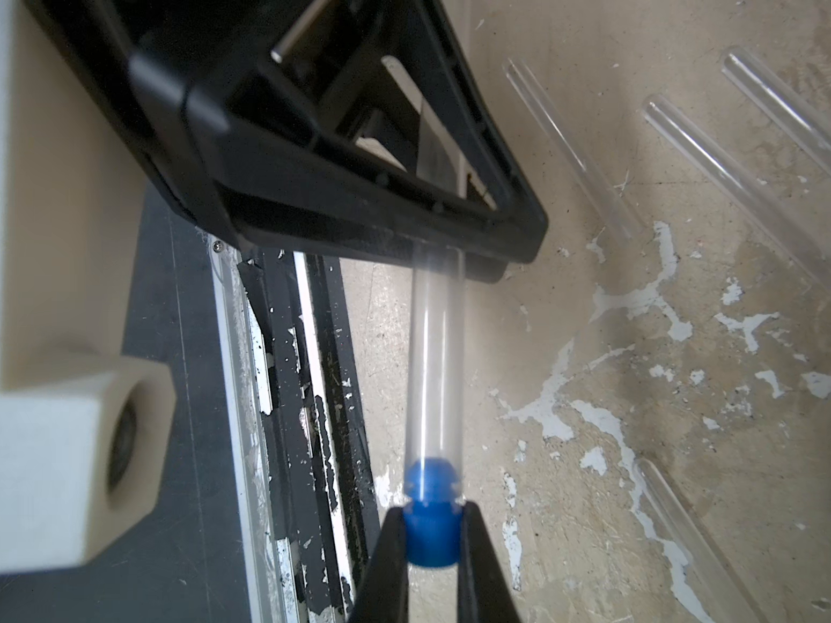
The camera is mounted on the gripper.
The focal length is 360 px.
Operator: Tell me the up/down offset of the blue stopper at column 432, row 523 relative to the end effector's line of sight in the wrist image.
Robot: I'd say 1.1 cm up.
